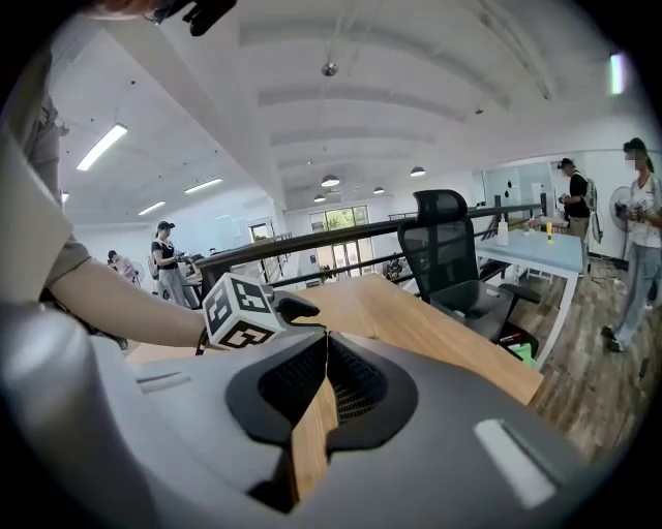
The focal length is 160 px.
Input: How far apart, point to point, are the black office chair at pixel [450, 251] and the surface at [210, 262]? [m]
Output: 1.32
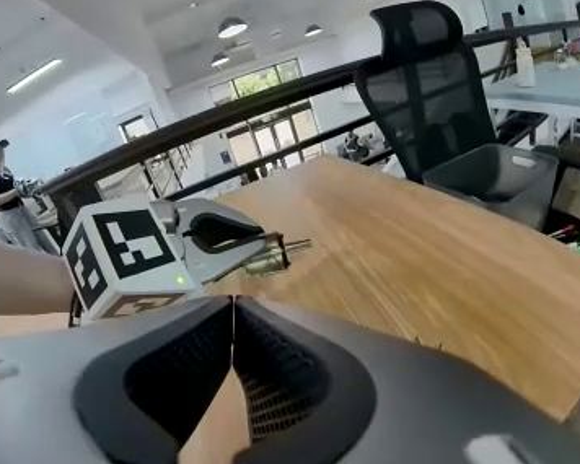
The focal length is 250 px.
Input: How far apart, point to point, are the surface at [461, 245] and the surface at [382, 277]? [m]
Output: 0.13
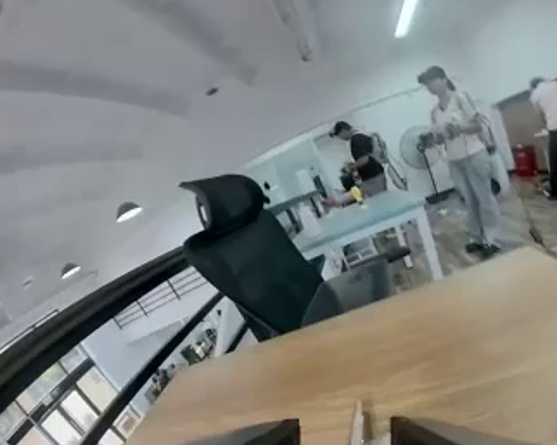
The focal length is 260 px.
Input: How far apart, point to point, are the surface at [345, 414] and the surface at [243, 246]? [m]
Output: 0.61
